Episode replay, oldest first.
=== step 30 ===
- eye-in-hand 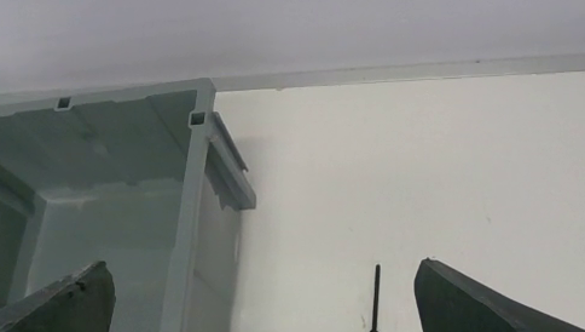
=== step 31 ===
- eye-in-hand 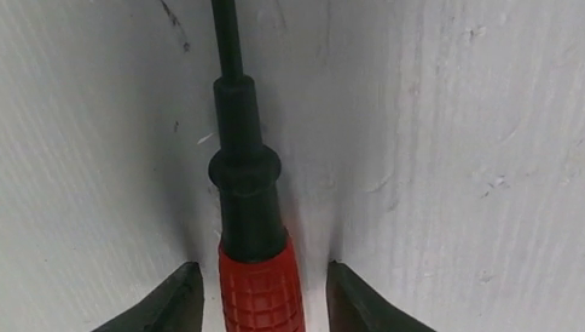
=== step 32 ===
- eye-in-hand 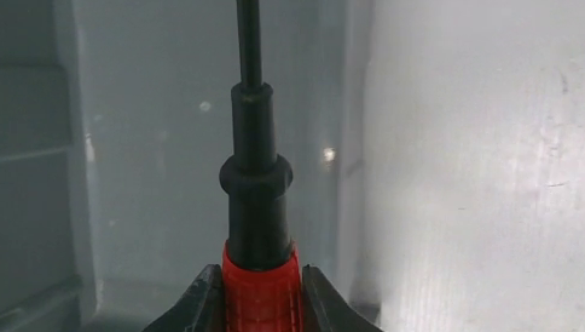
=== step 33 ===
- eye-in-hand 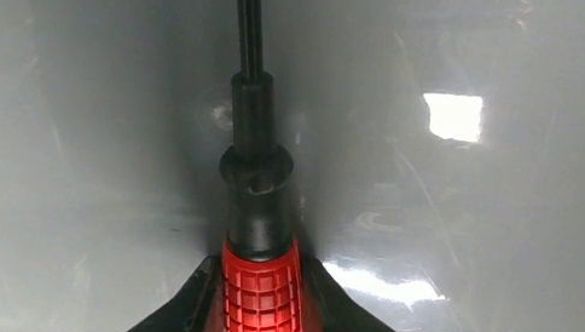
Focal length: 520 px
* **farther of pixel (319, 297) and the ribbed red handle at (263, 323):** ribbed red handle at (263, 323)
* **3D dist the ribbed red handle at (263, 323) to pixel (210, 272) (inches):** 0.9
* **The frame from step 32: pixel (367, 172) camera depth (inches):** 15.8
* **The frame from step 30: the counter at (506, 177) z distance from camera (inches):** 21.4
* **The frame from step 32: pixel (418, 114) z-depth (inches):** 15.2
